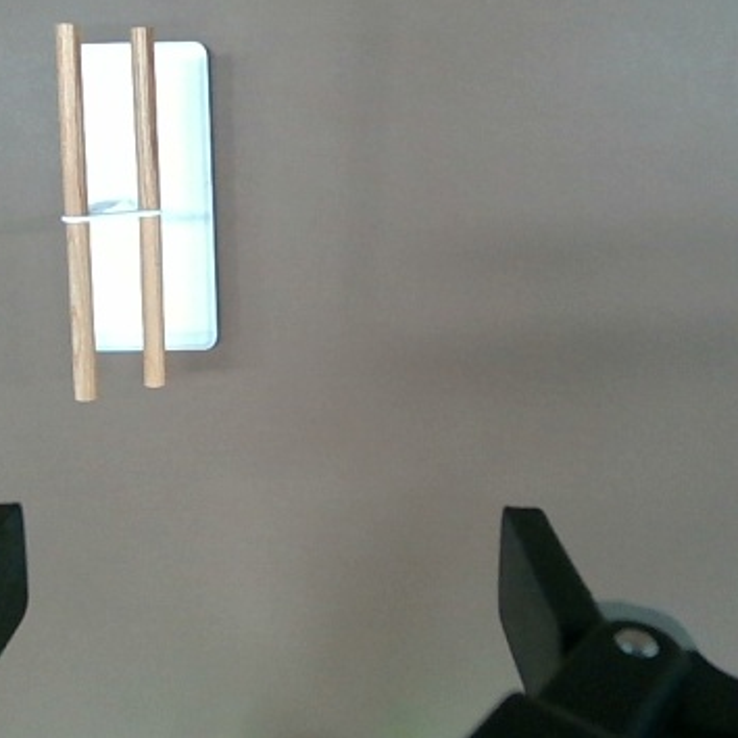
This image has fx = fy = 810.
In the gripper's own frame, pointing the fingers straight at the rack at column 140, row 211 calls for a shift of 10.8 centimeters left and 5.5 centimeters up.
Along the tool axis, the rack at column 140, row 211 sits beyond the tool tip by 39.5 centimeters.
